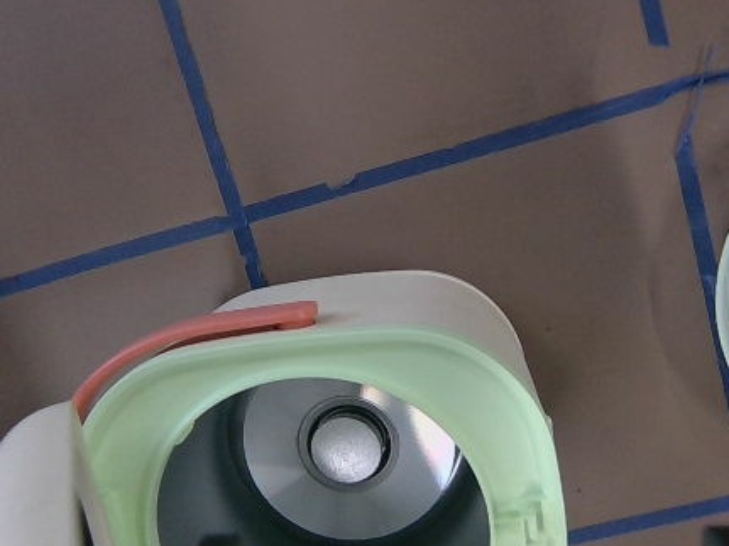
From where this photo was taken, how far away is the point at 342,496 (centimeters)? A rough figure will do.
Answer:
41 cm.
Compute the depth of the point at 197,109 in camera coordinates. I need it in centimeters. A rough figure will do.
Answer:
43 cm.
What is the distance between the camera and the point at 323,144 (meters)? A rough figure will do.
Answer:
0.43 m.
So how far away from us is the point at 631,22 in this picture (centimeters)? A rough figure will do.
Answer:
39 cm.
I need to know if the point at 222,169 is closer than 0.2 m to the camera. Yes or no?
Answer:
No.
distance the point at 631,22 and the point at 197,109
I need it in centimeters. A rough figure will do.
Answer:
24 cm.
